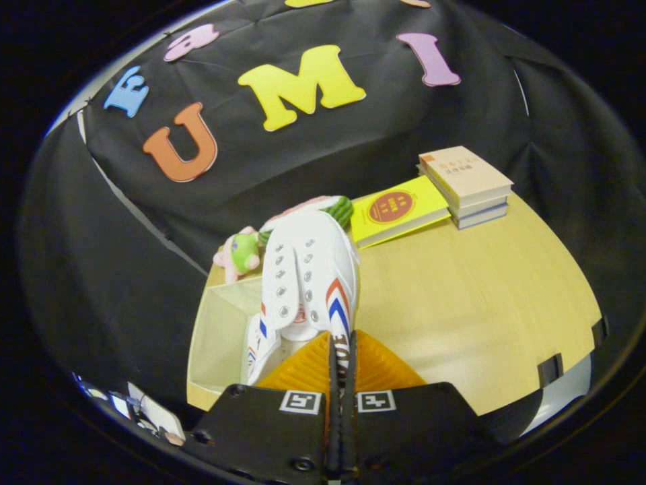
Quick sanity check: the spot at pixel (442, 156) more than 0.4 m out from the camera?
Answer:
Yes.
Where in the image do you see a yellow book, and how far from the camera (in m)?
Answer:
(400, 210), 0.558 m
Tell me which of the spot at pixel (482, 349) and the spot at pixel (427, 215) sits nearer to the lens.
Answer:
The spot at pixel (482, 349).
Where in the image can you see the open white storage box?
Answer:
(218, 337)
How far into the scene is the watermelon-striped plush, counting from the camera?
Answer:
Approx. 0.599 m.
